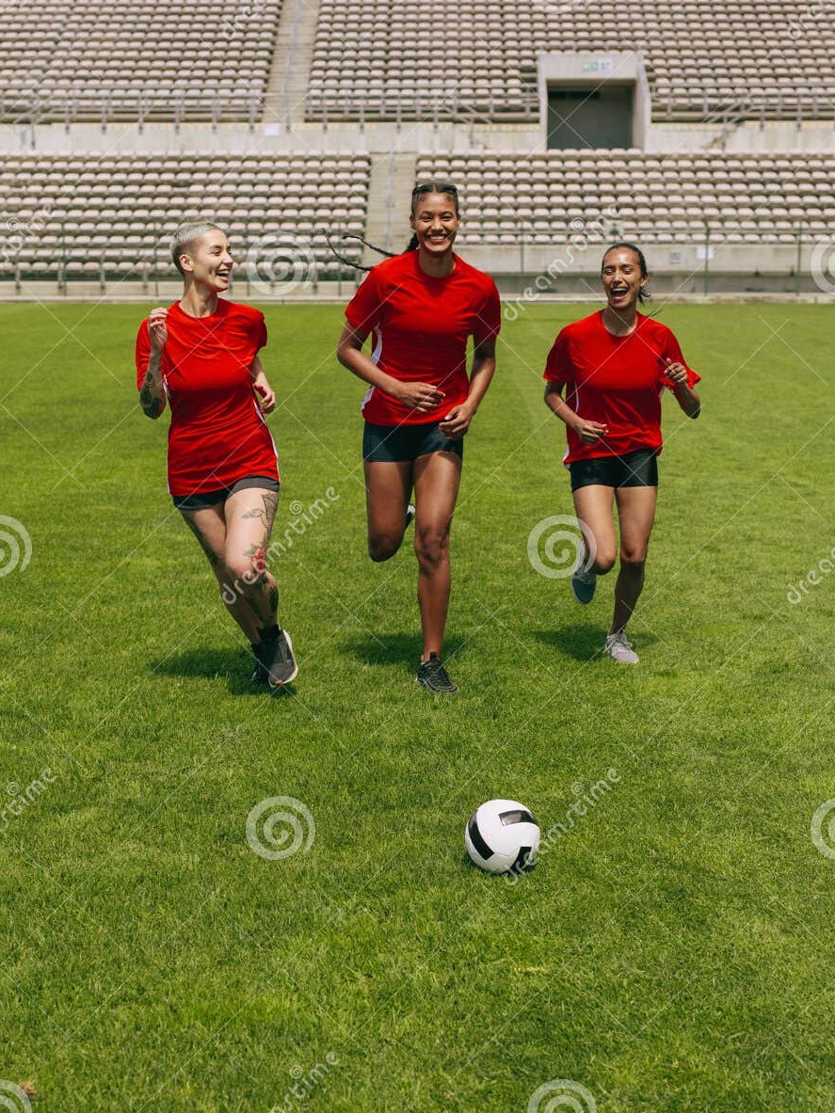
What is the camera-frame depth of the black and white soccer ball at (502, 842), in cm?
469.9
